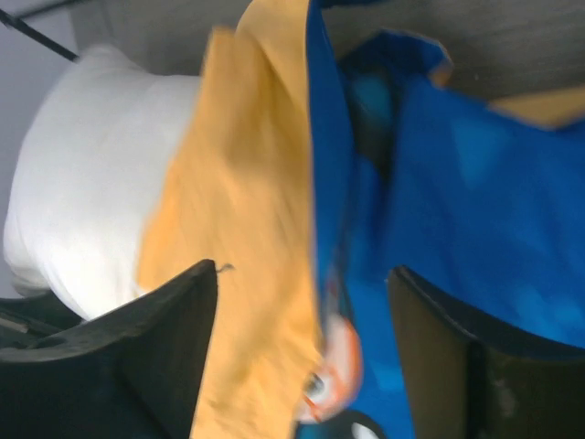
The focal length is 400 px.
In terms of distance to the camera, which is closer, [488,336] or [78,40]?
[488,336]

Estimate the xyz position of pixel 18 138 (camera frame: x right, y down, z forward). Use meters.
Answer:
(-0.488, -0.144, 0.723)

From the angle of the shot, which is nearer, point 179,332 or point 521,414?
point 521,414

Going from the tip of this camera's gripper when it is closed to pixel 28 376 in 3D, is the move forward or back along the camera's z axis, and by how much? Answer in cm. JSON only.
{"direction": "back", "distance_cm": 9.9}

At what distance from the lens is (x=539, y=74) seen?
0.302 metres

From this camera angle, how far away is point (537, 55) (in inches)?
11.80

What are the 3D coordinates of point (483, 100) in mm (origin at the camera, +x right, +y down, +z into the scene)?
(165, -102, 332)

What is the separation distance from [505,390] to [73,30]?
86.6 centimetres

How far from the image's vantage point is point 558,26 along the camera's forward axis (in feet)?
0.944

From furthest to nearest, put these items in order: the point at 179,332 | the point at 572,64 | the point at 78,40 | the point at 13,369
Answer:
1. the point at 78,40
2. the point at 572,64
3. the point at 179,332
4. the point at 13,369

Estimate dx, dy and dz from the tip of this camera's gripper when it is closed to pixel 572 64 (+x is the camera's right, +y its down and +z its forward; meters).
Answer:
(0.208, -0.137, 0.139)

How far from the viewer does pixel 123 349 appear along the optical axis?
7.5cm

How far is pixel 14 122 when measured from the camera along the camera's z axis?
0.717 meters

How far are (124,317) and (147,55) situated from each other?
0.608 meters

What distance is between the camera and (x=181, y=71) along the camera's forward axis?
0.569m

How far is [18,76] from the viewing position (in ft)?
2.350

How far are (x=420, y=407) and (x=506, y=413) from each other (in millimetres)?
48

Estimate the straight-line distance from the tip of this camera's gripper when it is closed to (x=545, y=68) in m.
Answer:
0.281

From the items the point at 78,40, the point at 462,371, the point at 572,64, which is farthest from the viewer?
the point at 78,40

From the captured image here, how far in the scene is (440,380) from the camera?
3.52 inches

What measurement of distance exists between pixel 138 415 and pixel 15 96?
823 mm

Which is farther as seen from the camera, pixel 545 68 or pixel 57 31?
pixel 57 31

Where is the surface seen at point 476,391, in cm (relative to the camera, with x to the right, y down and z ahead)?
(3.3, 3.1, 6.9)

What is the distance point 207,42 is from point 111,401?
1.738 feet

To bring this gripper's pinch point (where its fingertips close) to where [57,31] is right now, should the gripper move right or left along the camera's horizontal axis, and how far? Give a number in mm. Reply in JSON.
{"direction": "left", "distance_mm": 442}

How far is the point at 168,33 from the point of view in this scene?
565 millimetres

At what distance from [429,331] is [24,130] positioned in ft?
2.745
